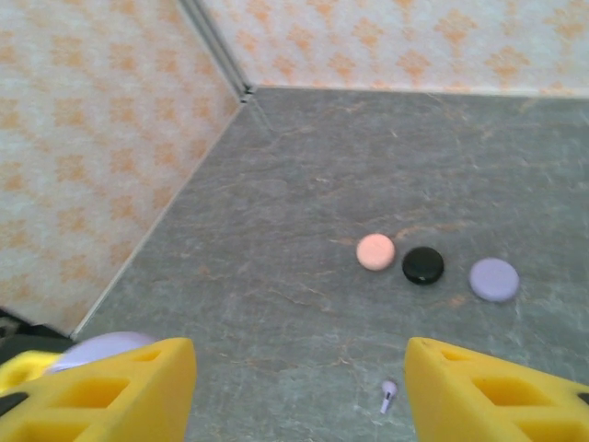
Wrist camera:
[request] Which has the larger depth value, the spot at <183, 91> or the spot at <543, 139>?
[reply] spot at <183, 91>
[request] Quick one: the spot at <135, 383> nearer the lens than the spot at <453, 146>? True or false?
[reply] true
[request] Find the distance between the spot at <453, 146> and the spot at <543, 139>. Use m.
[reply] 0.114
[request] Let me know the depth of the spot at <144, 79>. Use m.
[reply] 0.701
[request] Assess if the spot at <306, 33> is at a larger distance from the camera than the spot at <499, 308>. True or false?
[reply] true
